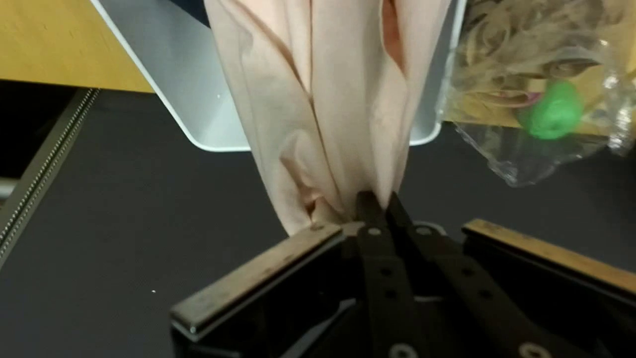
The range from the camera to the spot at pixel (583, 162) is 58.6 cm.
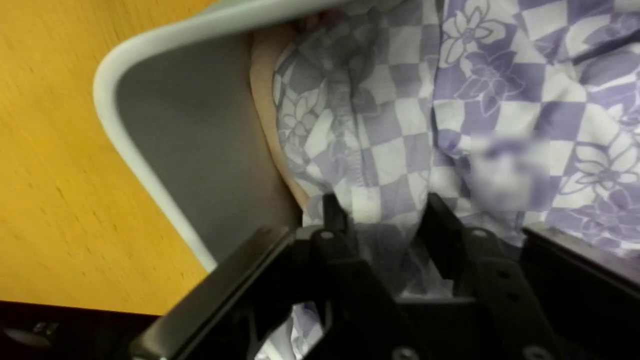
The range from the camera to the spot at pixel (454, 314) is 8.8 cm.
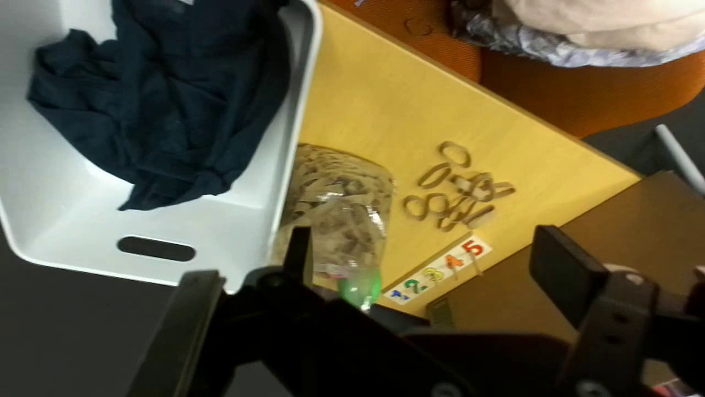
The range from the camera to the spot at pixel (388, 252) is 71.8 cm.
